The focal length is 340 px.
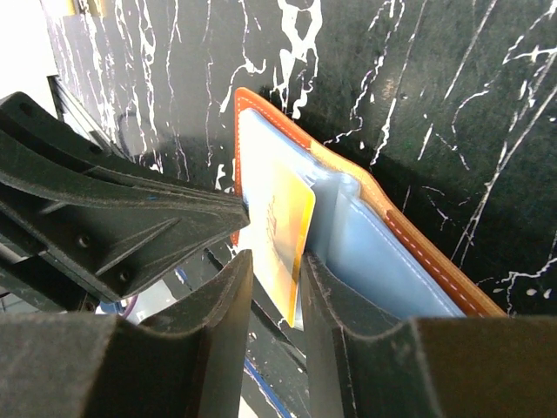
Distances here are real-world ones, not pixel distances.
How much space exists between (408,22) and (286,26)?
0.180 ft

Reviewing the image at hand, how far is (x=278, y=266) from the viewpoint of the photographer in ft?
0.517

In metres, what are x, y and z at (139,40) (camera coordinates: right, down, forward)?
(-0.104, -0.129, 0.253)

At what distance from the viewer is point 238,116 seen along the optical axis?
17.2cm

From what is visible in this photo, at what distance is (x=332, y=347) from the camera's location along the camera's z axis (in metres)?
0.062

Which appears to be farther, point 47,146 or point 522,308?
point 47,146

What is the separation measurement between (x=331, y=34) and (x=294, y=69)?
2.3 centimetres

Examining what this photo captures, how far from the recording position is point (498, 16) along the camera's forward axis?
0.082m

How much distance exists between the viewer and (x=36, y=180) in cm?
13.4

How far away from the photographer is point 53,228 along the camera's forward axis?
0.149 m

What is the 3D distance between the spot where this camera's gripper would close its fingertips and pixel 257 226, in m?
0.027

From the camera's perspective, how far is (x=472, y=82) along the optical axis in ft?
0.299

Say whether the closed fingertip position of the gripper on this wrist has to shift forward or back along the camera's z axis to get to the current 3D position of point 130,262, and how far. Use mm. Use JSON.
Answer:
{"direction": "forward", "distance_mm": 35}

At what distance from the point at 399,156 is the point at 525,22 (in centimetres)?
4.7

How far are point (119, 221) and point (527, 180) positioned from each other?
162mm

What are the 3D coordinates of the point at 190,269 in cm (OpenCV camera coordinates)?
(-8.6, 5.5, 32.9)

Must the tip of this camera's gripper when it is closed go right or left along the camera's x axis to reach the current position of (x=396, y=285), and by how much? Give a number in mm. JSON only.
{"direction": "right", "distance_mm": 38}

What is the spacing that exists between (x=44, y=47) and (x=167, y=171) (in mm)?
459

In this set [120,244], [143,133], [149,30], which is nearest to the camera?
[120,244]

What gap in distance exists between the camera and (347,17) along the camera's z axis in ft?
0.375

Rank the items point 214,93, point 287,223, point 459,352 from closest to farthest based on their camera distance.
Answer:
1. point 459,352
2. point 287,223
3. point 214,93

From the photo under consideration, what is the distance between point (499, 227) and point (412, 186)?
0.029m

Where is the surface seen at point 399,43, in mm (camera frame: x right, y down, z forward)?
(37, -52, 103)

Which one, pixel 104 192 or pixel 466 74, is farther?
pixel 104 192

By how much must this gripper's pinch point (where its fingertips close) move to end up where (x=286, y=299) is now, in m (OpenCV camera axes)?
(0.005, 0.021, 0.010)

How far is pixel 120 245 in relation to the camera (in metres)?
0.171

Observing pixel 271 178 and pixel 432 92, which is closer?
pixel 432 92
